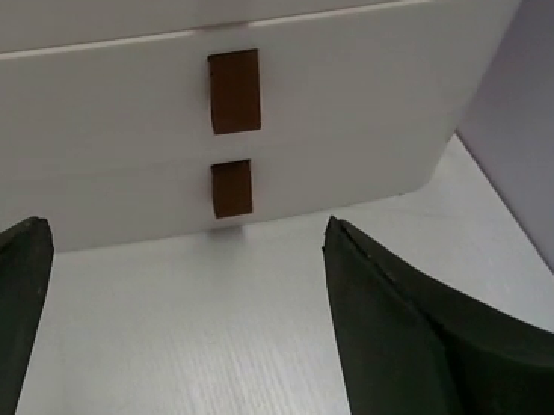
what is distance of the spot at pixel <206, 127> to the camera
(in centimeters)
Answer:
26.7 cm
Depth estimate for the spot at pixel <281, 319>, please. (in centimeters)
Answer:
32.1 cm
Of the spot at pixel <230, 356> and the spot at pixel <313, 62>, which sits deeper in the scene?
Answer:
the spot at pixel <230, 356>
Determine the distance from the spot at pixel <313, 62> to the spot at pixel <58, 126>. (in centimeters)
Answer:
11.1 cm
What's the z-distance of the spot at pixel <307, 272> from the camera, in centimeters?
Answer:
33.7 cm
Who's closer to the camera, the spot at pixel <58, 126> or the spot at pixel <418, 139>?
Answer:
the spot at pixel <58, 126>
Tell me the distance between the spot at pixel <307, 272> and the spot at pixel <206, 127>. (in centimeters)
Answer:
11.2 cm
